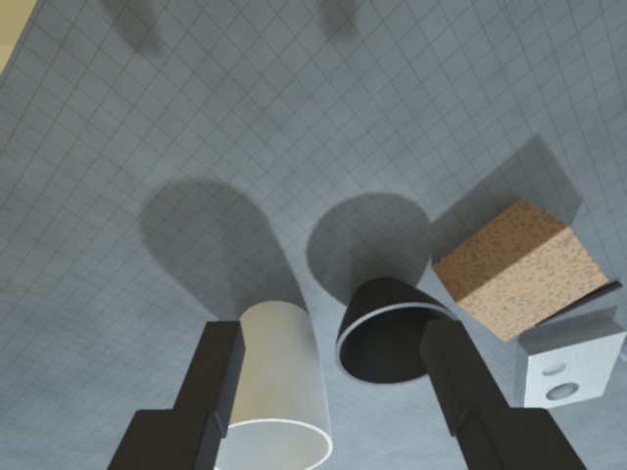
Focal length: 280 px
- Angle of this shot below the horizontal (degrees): 58°
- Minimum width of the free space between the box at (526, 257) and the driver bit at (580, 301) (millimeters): 71mm
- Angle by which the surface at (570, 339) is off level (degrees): 89°
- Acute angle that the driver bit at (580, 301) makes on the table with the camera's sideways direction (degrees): 38°
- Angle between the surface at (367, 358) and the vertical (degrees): 22°
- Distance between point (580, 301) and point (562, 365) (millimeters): 91mm
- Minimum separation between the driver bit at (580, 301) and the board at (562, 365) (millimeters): 24mm
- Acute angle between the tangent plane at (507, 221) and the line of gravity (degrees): 0°
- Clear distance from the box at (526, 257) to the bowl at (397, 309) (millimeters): 7mm
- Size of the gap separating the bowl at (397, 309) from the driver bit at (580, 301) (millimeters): 132mm
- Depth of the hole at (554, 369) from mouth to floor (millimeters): 3mm
